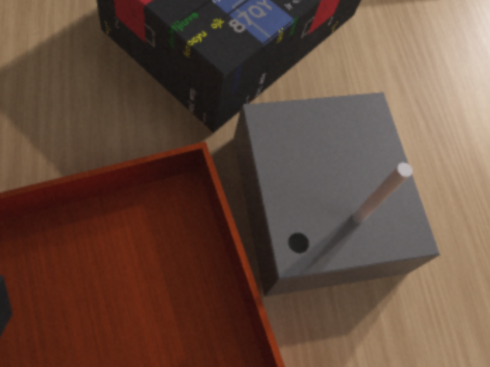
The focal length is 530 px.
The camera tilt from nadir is 24°.
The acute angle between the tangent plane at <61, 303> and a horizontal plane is 0°.
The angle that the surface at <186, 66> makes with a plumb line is 0°.
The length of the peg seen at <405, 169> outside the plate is 4cm.
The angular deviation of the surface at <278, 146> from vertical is 90°.
